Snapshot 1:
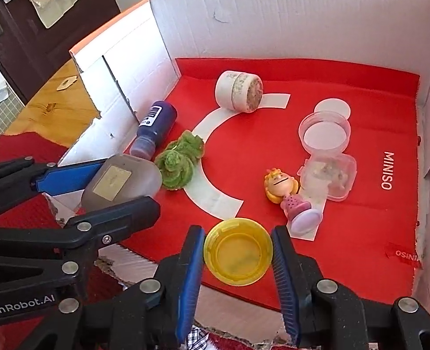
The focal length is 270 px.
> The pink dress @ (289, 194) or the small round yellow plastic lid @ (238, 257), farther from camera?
pink dress
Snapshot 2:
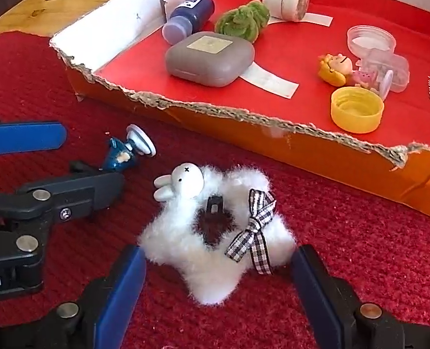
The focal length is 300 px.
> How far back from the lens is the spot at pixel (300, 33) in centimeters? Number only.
22.5
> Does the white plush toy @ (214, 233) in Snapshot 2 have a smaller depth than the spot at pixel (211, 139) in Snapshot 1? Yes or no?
Yes
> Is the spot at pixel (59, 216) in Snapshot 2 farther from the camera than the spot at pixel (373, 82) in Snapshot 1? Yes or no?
No
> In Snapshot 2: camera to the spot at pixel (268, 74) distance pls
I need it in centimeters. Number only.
19.0
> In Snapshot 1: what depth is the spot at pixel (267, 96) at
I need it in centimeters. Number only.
25.1
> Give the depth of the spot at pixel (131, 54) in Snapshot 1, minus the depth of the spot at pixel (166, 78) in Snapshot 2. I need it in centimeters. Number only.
5.3
